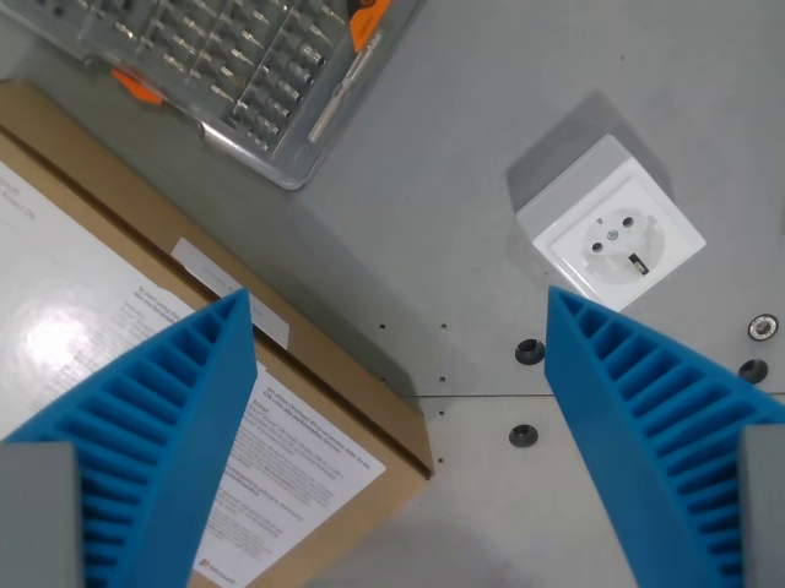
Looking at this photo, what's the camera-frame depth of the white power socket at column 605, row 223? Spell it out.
three hundred sixty-two millimetres
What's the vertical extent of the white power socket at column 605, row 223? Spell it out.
forty-nine millimetres
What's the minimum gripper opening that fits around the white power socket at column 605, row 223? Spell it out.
sixty millimetres
